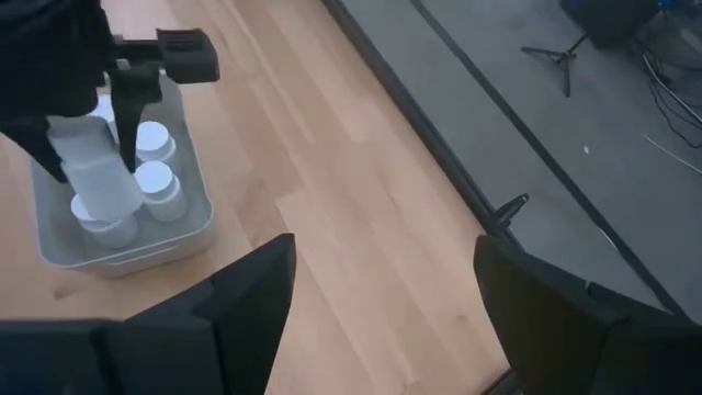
Quick one: depth of the surface at (477, 94) (inches)?
=> Depth: 73.9 inches.
distance from camera to the surface at (408, 69) (inches)?
=> 72.2 inches or so.
Which has the larger distance to the camera, the surface at (368, 271) or the surface at (596, 90)?
=> The surface at (596, 90) is the farther one.
For the log: distance between the surface at (596, 90) and the surface at (477, 94) (inches)?
=> About 33.8 inches, straight-line.
What depth does the camera see the surface at (99, 307) at (inches)?
=> It's 13.9 inches away.
Camera-to-surface at (149, 237) range (inches)?
=> About 15.3 inches.
